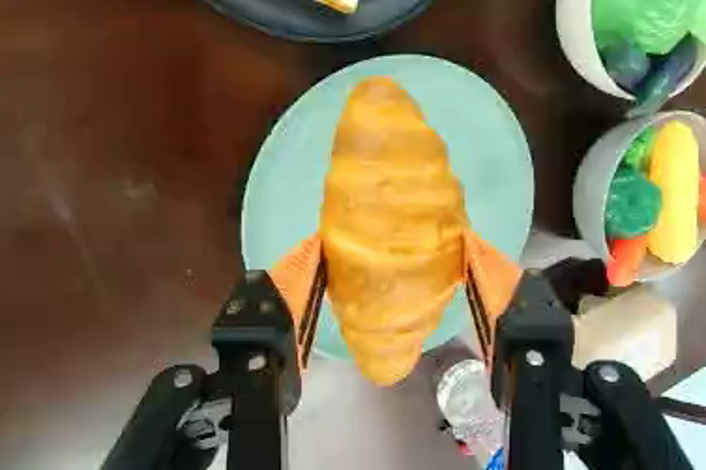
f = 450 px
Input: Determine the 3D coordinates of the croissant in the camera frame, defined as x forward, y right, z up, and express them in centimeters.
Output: (16.7, 0.1, -1.5)
